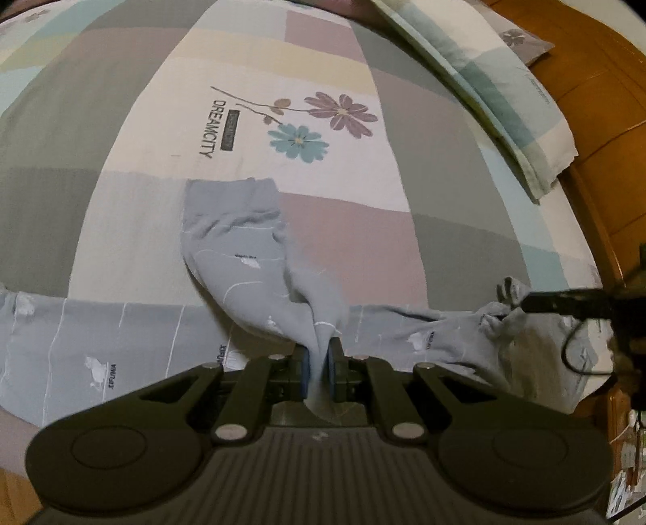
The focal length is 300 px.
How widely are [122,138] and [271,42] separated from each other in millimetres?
336

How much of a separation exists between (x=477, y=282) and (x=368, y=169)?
0.198m

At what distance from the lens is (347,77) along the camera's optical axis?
0.438m

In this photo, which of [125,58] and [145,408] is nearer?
[145,408]

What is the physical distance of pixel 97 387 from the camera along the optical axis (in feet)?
0.532

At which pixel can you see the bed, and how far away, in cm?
(452, 250), 34.9 cm

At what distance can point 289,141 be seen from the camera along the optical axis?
12.80 inches

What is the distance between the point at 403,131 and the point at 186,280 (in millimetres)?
382

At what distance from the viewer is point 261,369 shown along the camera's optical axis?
0.312 ft

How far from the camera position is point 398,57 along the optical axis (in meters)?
0.570

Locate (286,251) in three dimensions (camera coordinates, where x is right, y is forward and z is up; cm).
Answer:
(-2.7, 24.1, 1.6)

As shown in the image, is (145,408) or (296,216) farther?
(296,216)

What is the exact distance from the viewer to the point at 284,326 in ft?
0.509

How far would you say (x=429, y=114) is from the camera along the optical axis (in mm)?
485

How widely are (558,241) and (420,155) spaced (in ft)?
1.325

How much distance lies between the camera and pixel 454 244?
354 millimetres

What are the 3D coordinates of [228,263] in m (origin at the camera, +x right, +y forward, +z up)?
(-0.066, 0.208, 0.006)

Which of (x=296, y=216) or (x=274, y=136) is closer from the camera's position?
(x=296, y=216)
